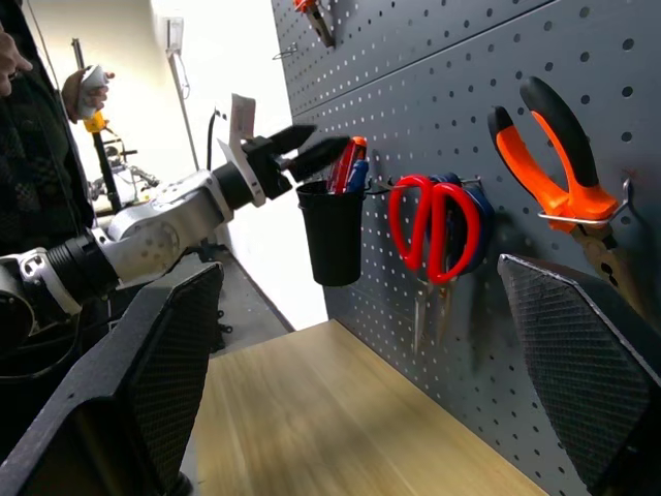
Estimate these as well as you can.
camera to point (133, 277) distance pls

Close to 35.8 centimetres.

Report the depth value at point (562, 382).

Depth: 7.8 centimetres.

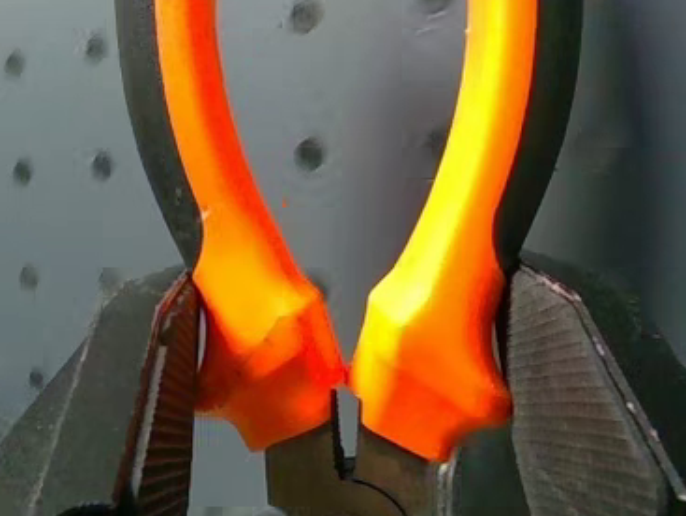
camera to point (602, 408) distance pls

Close to 7.0 centimetres.

Report the depth value at the handles at (243, 333).

Depth: 8.6 centimetres.

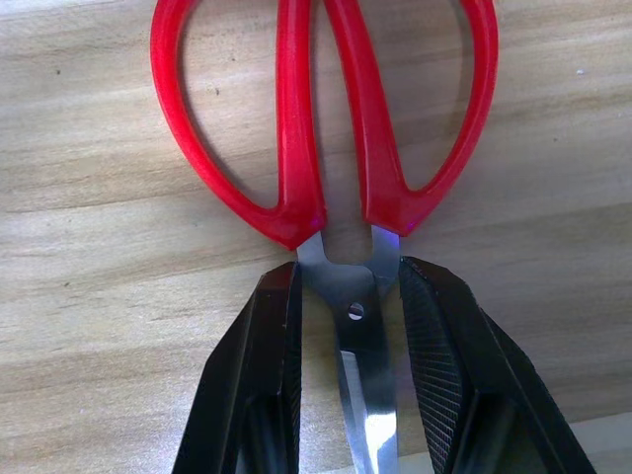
camera to the red scissors at (298, 128) distance pls

Close to 9.6 centimetres.

Report the depth value at point (603, 103).

Depth: 10.7 centimetres.

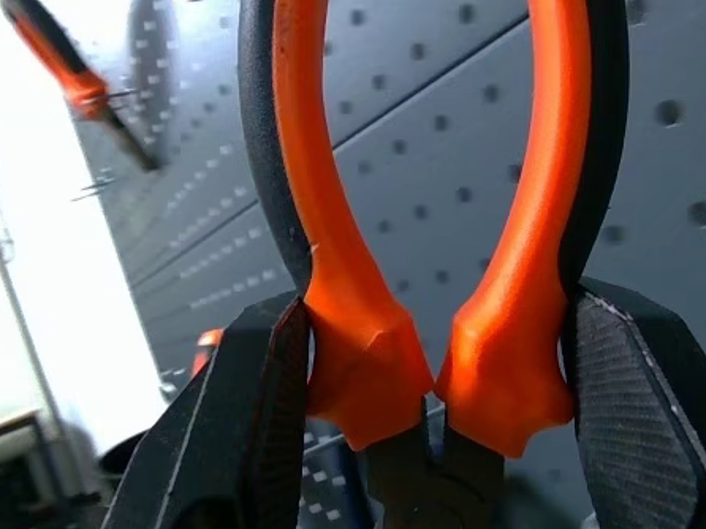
camera to point (542, 220) distance pls

Close to 8.2 centimetres.

Report the depth value at point (254, 417).

Depth: 6.7 centimetres.

